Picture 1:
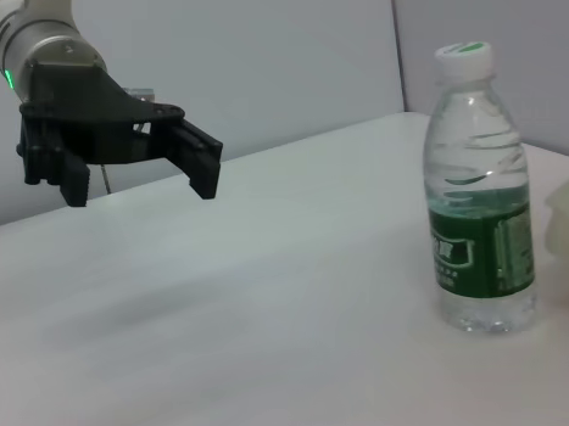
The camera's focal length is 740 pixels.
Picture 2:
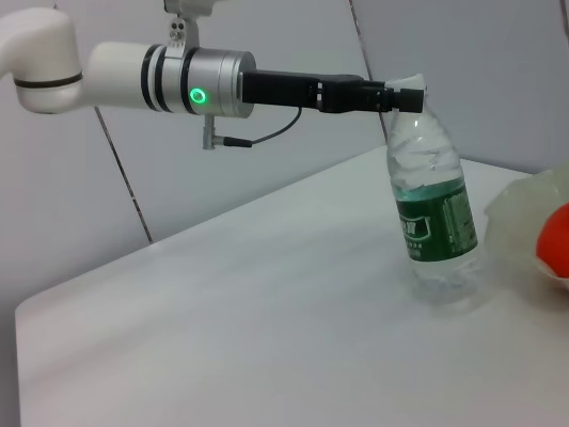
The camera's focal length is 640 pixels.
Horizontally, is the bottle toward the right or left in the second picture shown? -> Right
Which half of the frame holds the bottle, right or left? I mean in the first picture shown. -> Right
